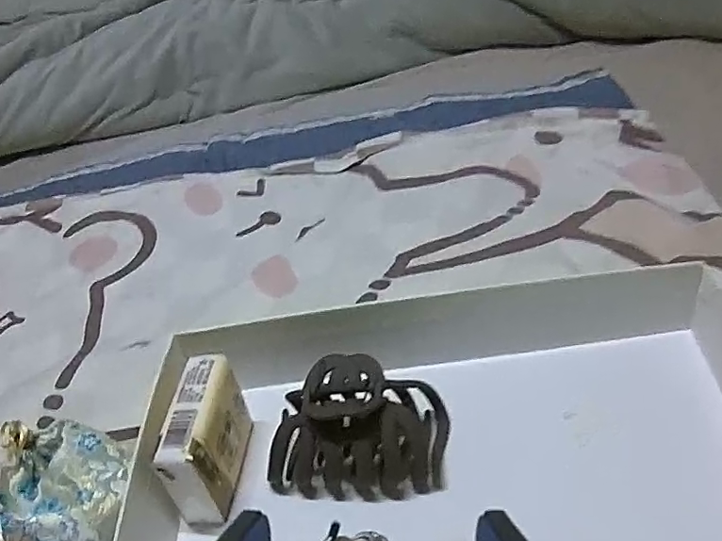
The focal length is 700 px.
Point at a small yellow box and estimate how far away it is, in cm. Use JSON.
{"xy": [205, 440], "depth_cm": 33.5}
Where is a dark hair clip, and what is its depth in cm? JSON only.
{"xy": [360, 440], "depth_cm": 33.8}
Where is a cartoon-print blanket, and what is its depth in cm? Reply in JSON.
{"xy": [101, 263], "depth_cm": 52.9}
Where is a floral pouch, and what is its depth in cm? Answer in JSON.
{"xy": [61, 493], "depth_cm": 34.5}
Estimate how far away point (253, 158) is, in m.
0.626
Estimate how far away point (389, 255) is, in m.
0.496
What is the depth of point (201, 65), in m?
0.723
